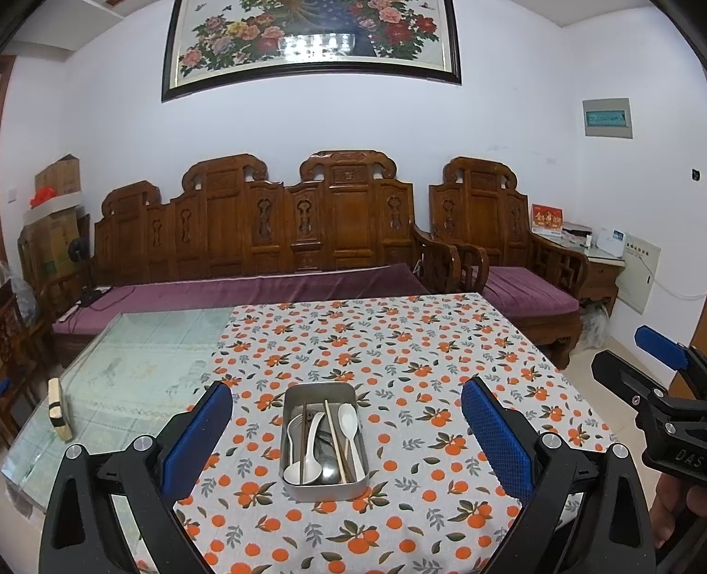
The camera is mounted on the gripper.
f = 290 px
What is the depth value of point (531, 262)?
around 1.56 metres
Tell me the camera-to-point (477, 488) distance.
around 0.32 metres
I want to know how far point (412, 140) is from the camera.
around 1.46 metres
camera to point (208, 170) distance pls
around 1.38 metres
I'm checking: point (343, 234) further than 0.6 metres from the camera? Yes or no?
yes
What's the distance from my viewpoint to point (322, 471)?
around 0.35 metres
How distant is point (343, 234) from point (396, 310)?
around 0.77 metres
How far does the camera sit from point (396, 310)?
around 0.86 metres
